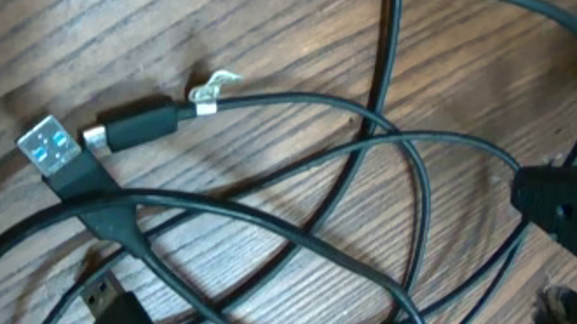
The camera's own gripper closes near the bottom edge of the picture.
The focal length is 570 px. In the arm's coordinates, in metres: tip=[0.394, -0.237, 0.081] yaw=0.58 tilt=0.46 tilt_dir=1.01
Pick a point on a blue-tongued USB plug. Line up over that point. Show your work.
Blue-tongued USB plug: pixel (51, 152)
Where the gripper would land: (142, 148)
Offset right in the picture ≈ -0.027 m
Offset up in the picture ≈ 0.007 m
Picture right, in the arm's axes = (cos(yaw), sin(yaw)) = (cos(0.58), sin(0.58)) = (0.836, 0.548)
Picture up, in the arm's axes = (-sin(yaw), cos(yaw)) = (-0.548, 0.836)
Move = offset right × picture right + offset up × picture up = -0.027 × (0.836, 0.548) + 0.007 × (-0.548, 0.836) = (-0.026, -0.009) m
Target = tip + move = (0.394, -0.237) + (-0.026, -0.009) = (0.368, -0.246) m
Length of the move = √((-0.026)² + (-0.009)²) = 0.028 m
Lined up to begin with (within 0.02 m)? 0.028 ≥ 0.02, so no
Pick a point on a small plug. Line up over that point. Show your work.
Small plug: pixel (142, 124)
Where the gripper would land: (142, 148)
Offset right in the picture ≈ -0.001 m
Offset up in the picture ≈ 0.011 m
Picture right, in the arm's axes = (cos(yaw), sin(yaw)) = (cos(0.58), sin(0.58)) = (0.836, 0.548)
Picture up, in the arm's axes = (-sin(yaw), cos(yaw)) = (-0.548, 0.836)
Move = offset right × picture right + offset up × picture up = -0.001 × (0.836, 0.548) + 0.011 × (-0.548, 0.836) = (-0.007, 0.009) m
Target = tip + move = (0.394, -0.237) + (-0.007, 0.009) = (0.387, -0.228) m
Length of the move = √((-0.007)² + 0.009²) = 0.011 m
Lined up to begin with (within 0.02 m)? 0.011 < 0.02, so yes
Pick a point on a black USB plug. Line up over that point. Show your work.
Black USB plug: pixel (115, 314)
Where the gripper would land: (142, 148)
Offset right in the picture ≈ -0.014 m
Offset up in the picture ≈ -0.045 m
Picture right, in the arm's axes = (cos(yaw), sin(yaw)) = (cos(0.58), sin(0.58)) = (0.836, 0.548)
Picture up, in the arm's axes = (-sin(yaw), cos(yaw)) = (-0.548, 0.836)
Move = offset right × picture right + offset up × picture up = -0.014 × (0.836, 0.548) + (-0.045) × (-0.548, 0.836) = (0.013, -0.045) m
Target = tip + move = (0.394, -0.237) + (0.013, -0.045) = (0.407, -0.282) m
Length of the move = √(0.013² + (-0.045)²) = 0.047 m
Lined up to begin with (within 0.02 m)? 0.047 ≥ 0.02, so no
